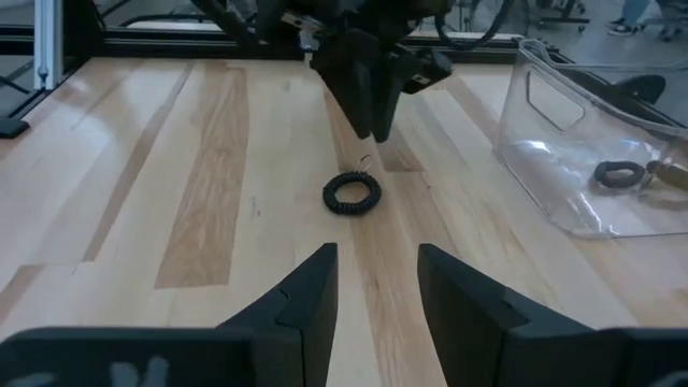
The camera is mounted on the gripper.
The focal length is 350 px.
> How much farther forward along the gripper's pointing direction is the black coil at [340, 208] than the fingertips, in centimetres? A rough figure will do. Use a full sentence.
In the pointing direction, the distance still to close between the jaws and the black coil at [340, 208] is 16 cm.
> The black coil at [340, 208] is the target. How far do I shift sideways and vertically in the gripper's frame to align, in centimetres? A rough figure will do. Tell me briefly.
The gripper should go 2 cm left and 5 cm down.
